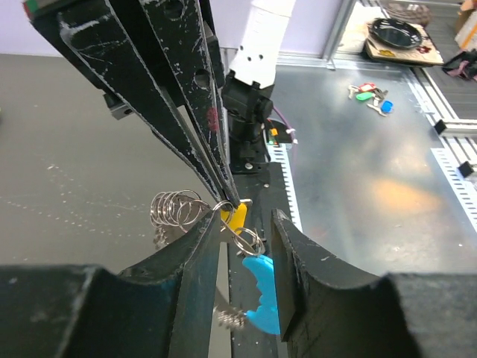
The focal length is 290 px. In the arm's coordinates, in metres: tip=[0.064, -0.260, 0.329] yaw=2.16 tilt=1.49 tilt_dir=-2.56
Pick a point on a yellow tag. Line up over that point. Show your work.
Yellow tag: pixel (237, 221)
Spot straight below the gripper: (224, 324)
Error right in the picture ≈ -0.001 m
Error up in the picture ≈ 0.018 m
Picture right, in the arm's axes = (cos(yaw), sin(yaw)) = (cos(2.16), sin(2.16)) = (-0.556, 0.831)
Picture up, in the arm's axes = (-sin(yaw), cos(yaw)) = (-0.831, -0.556)
Move = error right × picture right + error up × picture up = -0.001 × (-0.556, 0.831) + 0.018 × (-0.831, -0.556) = (-0.014, -0.011) m
Goal = tip + move = (0.064, -0.260) + (-0.014, -0.011) = (0.050, -0.271) m
Distance to move = √((-0.014)² + (-0.011)²) = 0.018 m
Lined up to begin with (within 0.02 m)? 0.018 < 0.02, so yes
